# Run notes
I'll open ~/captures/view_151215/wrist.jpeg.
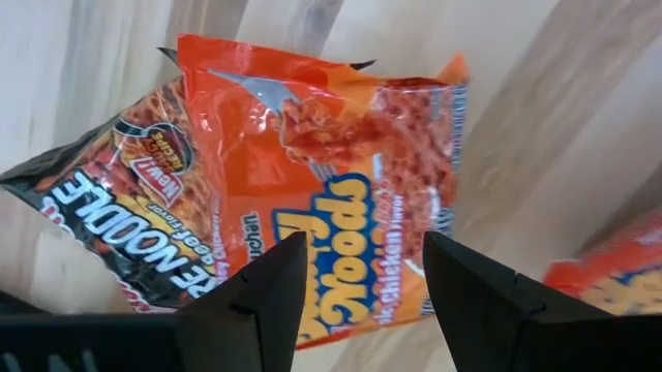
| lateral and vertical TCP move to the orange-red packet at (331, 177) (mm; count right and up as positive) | (-11, 13) |
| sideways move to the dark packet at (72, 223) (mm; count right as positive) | -132 |
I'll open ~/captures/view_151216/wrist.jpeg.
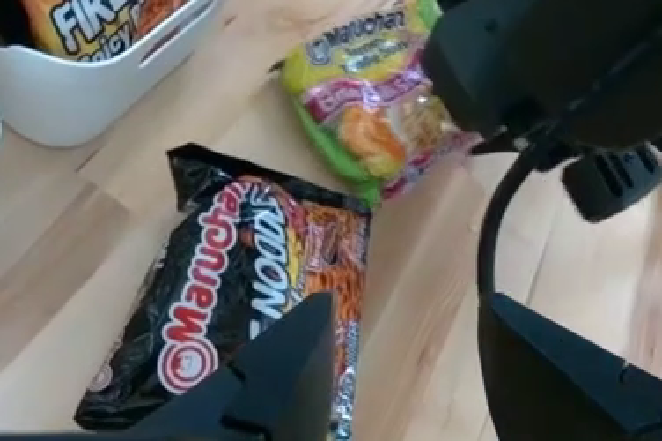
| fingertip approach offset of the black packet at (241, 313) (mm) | 116 |
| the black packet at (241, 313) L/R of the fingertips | left |
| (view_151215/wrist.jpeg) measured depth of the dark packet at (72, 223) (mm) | 153 |
